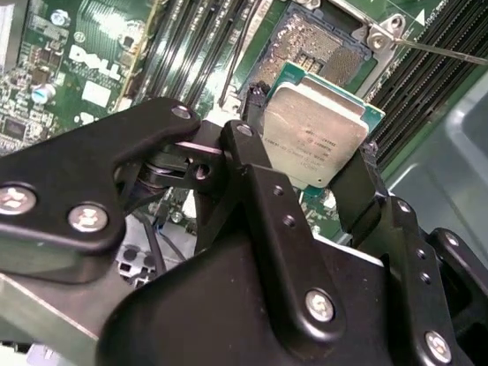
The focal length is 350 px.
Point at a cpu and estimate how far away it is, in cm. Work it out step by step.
Location: (314, 138)
Opposite edges: (266, 107), (352, 156)
Size in the image = sqrt((352 - 266)**2 + (156 - 107)**2) = 99 px
Physical size ~ 4.3 cm
Depth = focal length * physical size / size in the image = 350 * 4.3 / 99 = 15.2 cm
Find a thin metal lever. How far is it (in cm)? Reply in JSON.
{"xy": [454, 55], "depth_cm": 14.1}
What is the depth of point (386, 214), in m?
0.120
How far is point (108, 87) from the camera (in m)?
0.194
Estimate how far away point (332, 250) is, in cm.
8.9
